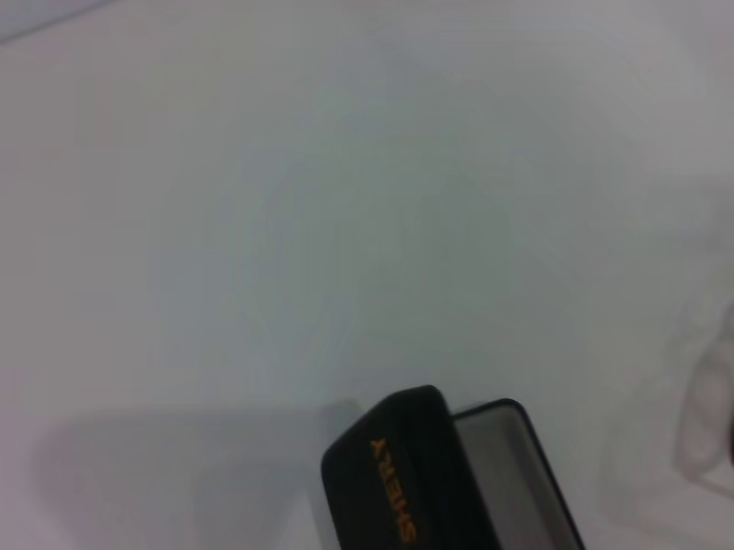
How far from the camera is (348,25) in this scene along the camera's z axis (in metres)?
0.347

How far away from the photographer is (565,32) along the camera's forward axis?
0.359 meters
